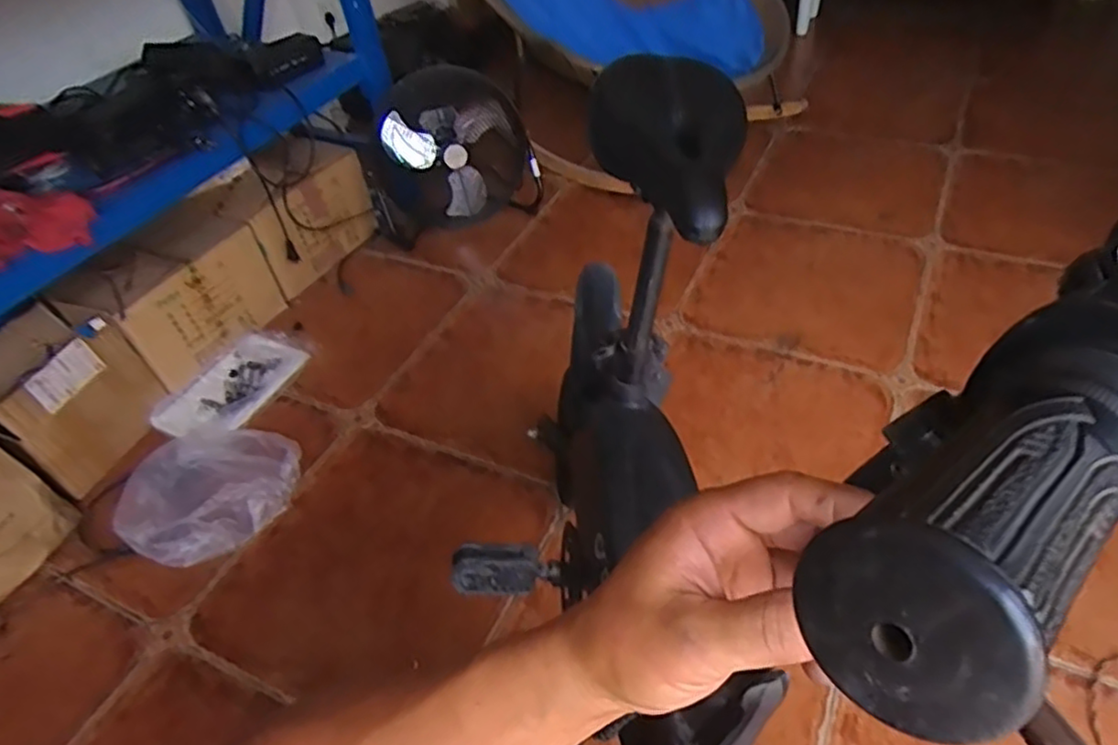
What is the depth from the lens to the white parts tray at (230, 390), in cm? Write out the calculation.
Edges: (171, 437), (296, 338)
Physical size parallel to the image plane ~ 33.7 cm
Size in pixels = sqrt((296 - 171)**2 + (437 - 338)**2) = 159 px
Focal length ~ 670 px
Depth = focal length * physical size / size in pixels = 670 * 33.7 / 159 = 142.0 cm
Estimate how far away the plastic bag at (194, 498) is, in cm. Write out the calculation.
Edges: (135, 552), (280, 434)
Physical size parallel to the image plane ~ 33.8 cm
Size in pixels = sqrt((280 - 135)**2 + (552 - 434)**2) = 187 px
Depth = focal length * physical size / size in pixels = 670 * 33.8 / 187 = 121.1 cm
